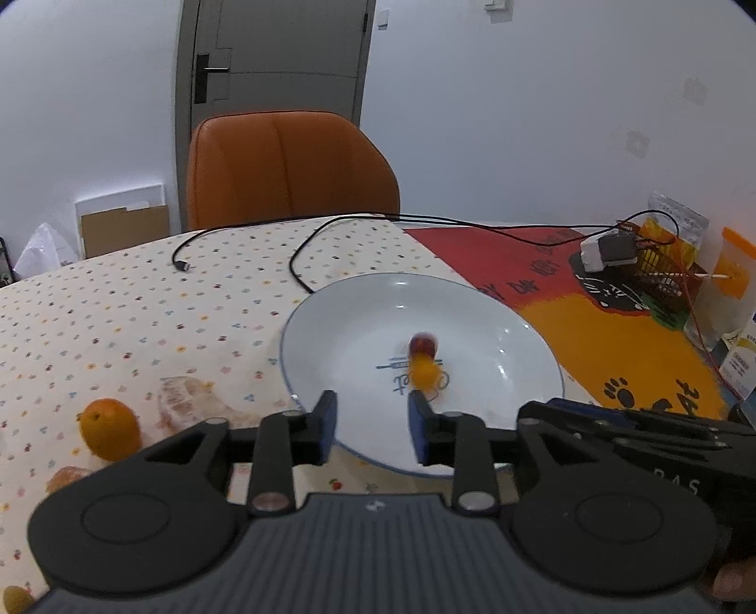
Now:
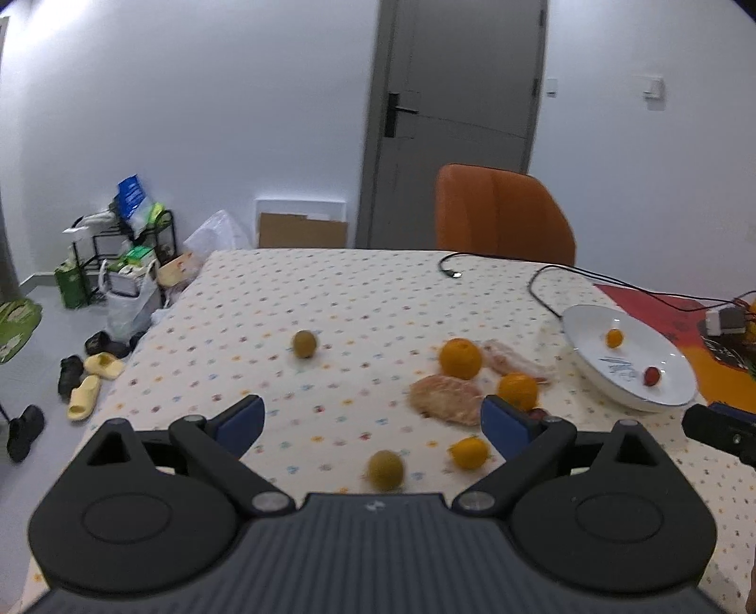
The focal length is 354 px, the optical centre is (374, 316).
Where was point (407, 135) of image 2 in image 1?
[220, 97]
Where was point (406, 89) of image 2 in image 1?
[216, 47]
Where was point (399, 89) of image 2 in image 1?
[209, 49]
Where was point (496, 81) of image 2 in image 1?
[319, 22]
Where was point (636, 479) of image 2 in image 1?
on the gripper
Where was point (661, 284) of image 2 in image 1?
[521, 212]
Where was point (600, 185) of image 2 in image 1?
[438, 113]
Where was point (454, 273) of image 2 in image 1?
[185, 263]
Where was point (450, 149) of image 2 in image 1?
[269, 103]
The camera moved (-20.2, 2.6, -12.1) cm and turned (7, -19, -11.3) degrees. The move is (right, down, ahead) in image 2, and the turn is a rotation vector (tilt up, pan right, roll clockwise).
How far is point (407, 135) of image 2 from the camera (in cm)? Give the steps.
Same point in image 1: (220, 97)
Lens distortion: too large to triangulate
Estimated depth ≈ 154.7 cm
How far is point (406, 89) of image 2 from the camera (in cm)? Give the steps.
Same point in image 1: (216, 47)
Lens distortion: too large to triangulate
Estimated depth ≈ 142.3 cm
